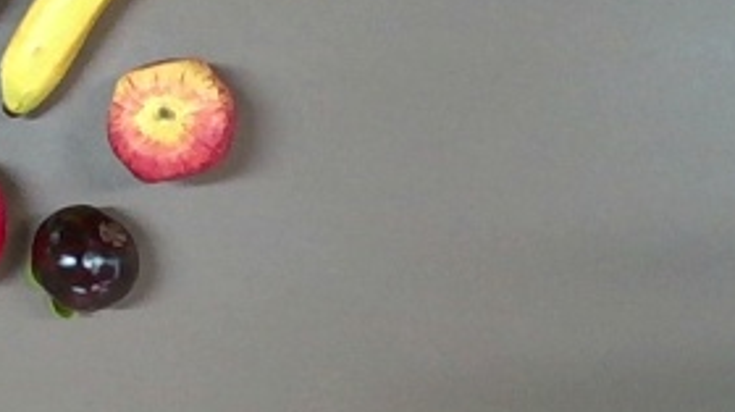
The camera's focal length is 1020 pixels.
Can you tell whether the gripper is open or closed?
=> No, the gripper isn't visible in the photo, so its state can't be told.
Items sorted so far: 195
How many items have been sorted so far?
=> 195 items
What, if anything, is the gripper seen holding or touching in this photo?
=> Nothing that can be seen
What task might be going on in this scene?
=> Possibly picking or sorting fruit
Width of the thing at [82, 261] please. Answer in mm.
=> 59 mm
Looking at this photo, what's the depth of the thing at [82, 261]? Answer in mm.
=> 557 mm
